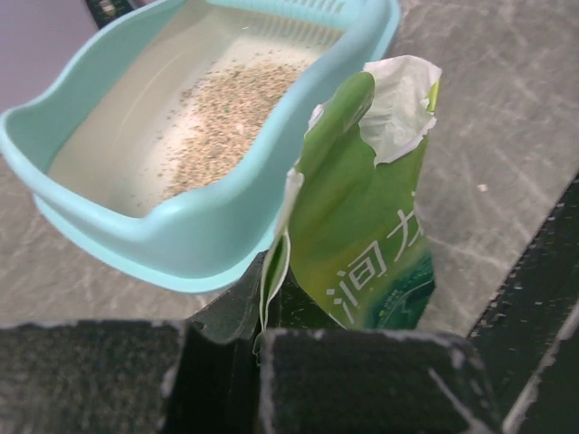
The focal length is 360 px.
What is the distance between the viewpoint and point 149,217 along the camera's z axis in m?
0.279

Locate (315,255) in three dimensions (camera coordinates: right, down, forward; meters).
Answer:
(0.011, 0.015, 0.150)

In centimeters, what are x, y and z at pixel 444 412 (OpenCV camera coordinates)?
(1.3, 1.6, 2.9)

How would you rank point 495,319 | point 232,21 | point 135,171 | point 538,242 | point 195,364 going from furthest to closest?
point 232,21 > point 135,171 > point 538,242 > point 495,319 > point 195,364

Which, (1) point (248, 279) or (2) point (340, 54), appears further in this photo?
(2) point (340, 54)

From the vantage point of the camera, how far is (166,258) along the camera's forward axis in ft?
1.035

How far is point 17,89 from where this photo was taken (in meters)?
0.585

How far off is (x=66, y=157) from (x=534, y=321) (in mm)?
559

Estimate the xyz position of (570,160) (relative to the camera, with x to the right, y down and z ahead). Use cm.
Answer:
(33.4, -7.0, 41.4)

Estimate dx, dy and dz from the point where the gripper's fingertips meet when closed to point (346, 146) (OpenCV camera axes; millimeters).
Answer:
(30, -48, 1)

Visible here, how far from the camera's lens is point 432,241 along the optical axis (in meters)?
0.405

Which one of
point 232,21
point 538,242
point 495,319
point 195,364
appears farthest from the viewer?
point 232,21

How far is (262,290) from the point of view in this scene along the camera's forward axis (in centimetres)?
10.1

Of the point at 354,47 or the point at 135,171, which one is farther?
the point at 135,171

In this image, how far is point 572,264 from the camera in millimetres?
366

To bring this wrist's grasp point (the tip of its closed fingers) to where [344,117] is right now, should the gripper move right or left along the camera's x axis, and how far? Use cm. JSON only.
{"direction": "right", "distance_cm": 2.7}

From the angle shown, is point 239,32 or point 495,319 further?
point 239,32

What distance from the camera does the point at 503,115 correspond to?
456mm

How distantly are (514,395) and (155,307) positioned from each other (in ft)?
1.286

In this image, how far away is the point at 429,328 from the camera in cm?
36.8

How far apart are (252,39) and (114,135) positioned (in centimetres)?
28.0

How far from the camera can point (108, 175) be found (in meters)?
0.498

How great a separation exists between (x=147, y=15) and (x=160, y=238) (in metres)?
0.343

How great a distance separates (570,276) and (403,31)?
1.361ft

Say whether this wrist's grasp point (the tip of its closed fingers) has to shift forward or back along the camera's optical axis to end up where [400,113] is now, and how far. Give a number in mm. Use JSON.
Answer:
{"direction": "forward", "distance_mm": 22}

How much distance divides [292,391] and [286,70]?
57.4 cm

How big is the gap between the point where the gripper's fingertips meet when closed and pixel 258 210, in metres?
0.172
